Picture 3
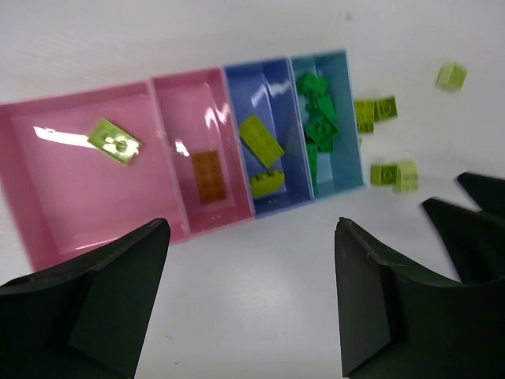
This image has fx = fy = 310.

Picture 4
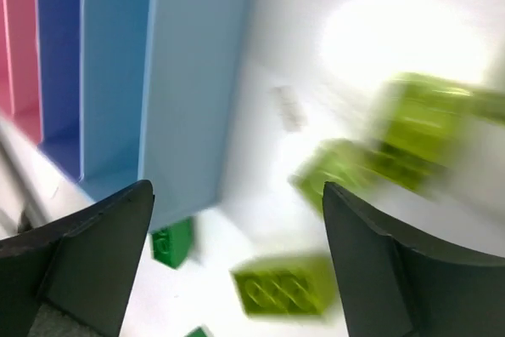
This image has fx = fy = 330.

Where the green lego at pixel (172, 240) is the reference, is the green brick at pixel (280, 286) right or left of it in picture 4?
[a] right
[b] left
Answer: [a]
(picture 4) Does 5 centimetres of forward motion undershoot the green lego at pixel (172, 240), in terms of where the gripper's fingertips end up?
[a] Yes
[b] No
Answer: [b]
